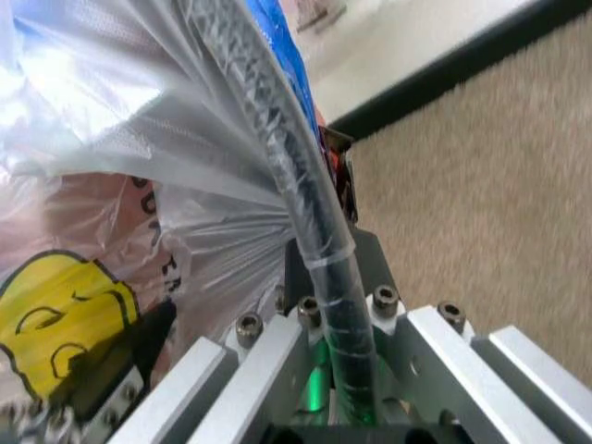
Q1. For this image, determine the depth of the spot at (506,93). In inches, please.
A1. 15.9 in.

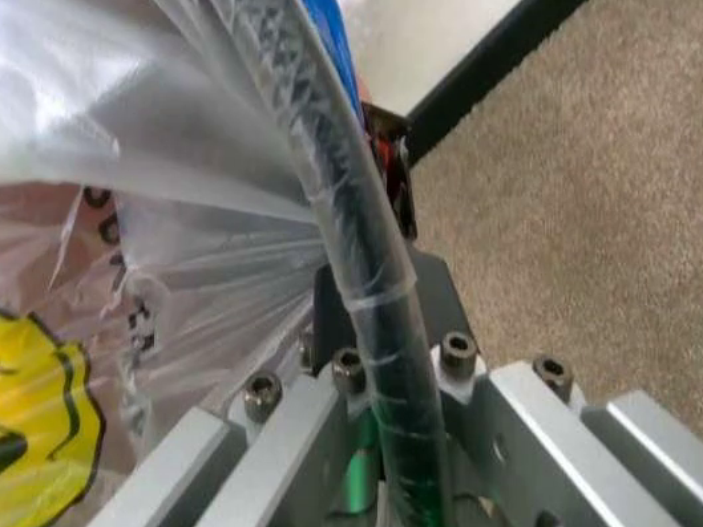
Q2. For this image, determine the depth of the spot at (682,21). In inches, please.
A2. 15.0 in.

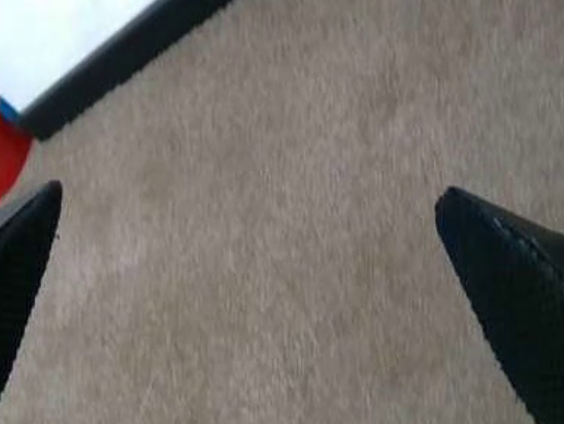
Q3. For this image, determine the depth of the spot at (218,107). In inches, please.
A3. 18.8 in.

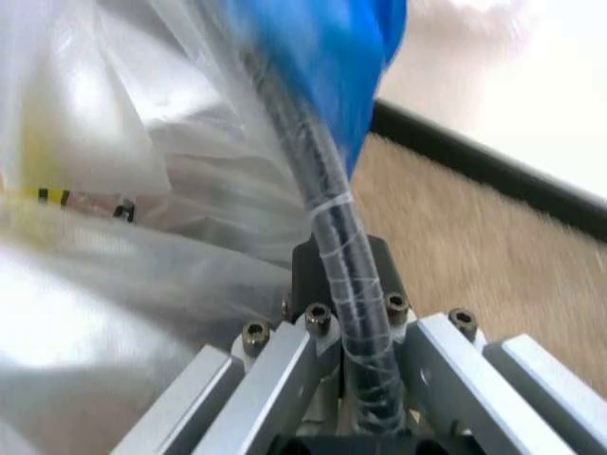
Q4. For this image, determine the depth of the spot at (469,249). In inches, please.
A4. 17.1 in.

